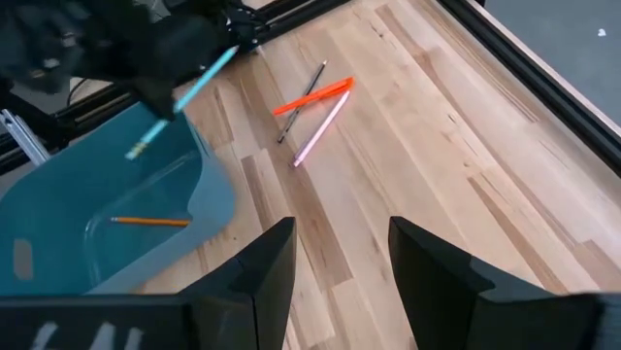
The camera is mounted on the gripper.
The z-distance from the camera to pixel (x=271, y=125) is 0.51 meters.
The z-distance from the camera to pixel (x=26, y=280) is 0.38 meters.
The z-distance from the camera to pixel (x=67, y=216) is 0.47 meters.
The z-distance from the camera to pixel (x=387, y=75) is 0.49 meters.
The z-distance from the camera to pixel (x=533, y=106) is 0.42 meters.
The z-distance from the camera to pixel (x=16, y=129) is 0.53 meters.
